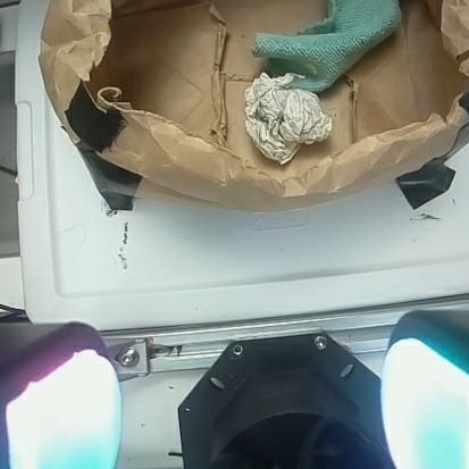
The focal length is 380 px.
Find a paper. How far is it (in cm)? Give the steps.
Location: (283, 118)
Edge pixels: (259, 77), (300, 143)
Size in the image = sqrt((300 - 259)^2 + (143 - 77)^2) = 78 px
True size: about 5.6 cm
Depth = focal length * true size / size in the image = 380 * 5.6 / 78 = 27.3 cm
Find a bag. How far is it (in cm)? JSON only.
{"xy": [185, 158], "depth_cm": 16.9}
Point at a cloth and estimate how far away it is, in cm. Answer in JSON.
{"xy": [345, 16], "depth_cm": 28.0}
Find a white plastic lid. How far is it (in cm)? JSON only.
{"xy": [278, 243], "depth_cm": 28.8}
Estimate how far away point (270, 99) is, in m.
0.26
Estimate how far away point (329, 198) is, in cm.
17.5
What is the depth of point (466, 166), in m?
0.29
